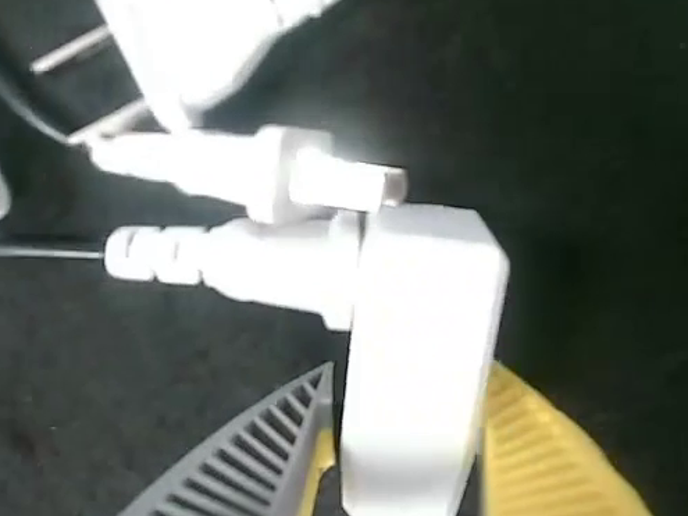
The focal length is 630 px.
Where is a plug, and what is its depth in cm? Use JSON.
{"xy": [281, 171], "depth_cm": 9.6}
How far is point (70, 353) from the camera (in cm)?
12.9
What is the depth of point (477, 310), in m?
0.093
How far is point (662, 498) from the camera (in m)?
0.129
